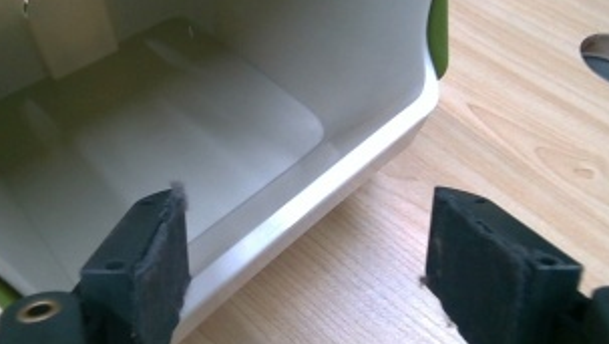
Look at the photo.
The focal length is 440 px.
Prompt: From where this photo was taken, how far away is pixel (x=286, y=330)? (Unit: inches) Return JSON.
Response: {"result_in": 6.5}

Prompt: From the camera's viewpoint, is pixel (x=579, y=153) closer in than pixel (x=549, y=55)? Return JSON.
Response: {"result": true}

Prompt: Give the range difference of pixel (x=493, y=77) relative to pixel (x=230, y=161). (Unit: inches) Return JSON.
Response: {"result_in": 2.1}

Prompt: How far into the scene is pixel (x=145, y=159), counting from the camera? (Unit: inches) Return JSON.
Response: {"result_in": 7.7}

